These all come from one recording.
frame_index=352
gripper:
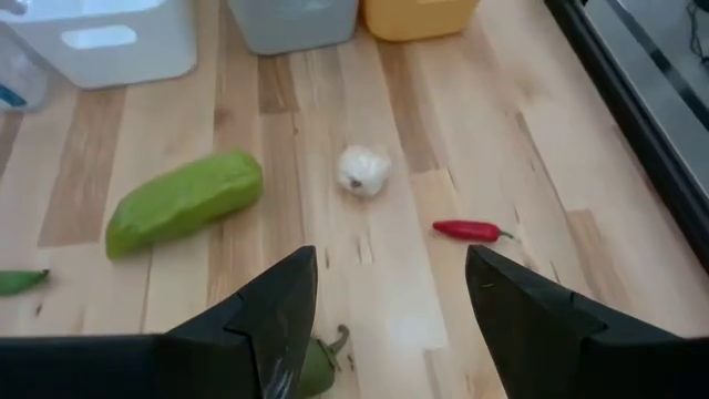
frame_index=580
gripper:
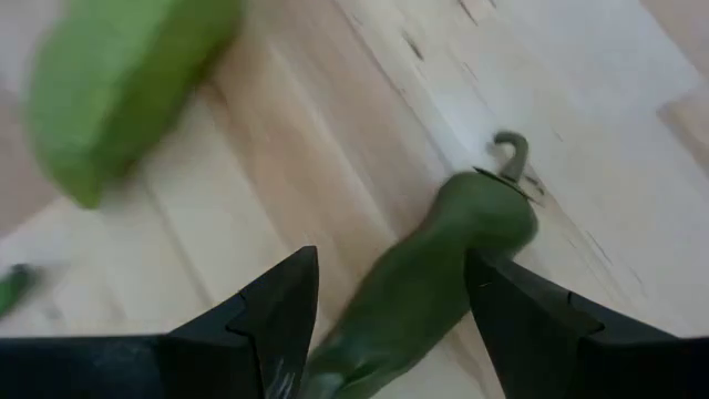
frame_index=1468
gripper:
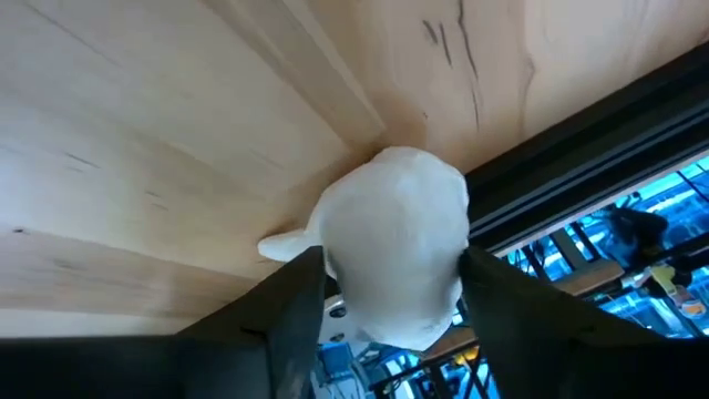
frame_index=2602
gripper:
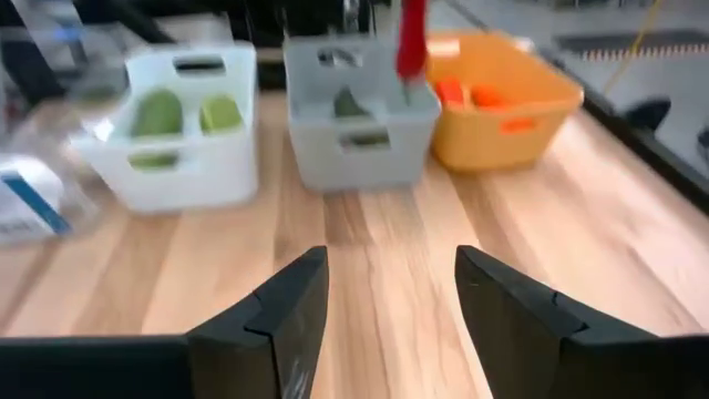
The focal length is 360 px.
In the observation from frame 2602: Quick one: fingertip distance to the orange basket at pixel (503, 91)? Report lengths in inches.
About 16 inches from the orange basket at pixel (503, 91).
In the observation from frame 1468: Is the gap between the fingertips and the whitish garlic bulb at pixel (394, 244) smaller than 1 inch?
yep
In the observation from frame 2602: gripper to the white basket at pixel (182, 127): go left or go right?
Left, judging by the image.
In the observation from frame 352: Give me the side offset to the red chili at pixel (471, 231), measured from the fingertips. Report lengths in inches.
I'd say 3 inches to the right.
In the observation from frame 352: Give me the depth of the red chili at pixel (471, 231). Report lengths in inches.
Roughly 11 inches.
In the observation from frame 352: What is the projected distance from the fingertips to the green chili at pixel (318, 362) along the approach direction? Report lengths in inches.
3 inches from the fingertips.
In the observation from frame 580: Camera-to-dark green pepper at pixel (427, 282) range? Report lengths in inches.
5 inches, roughly.
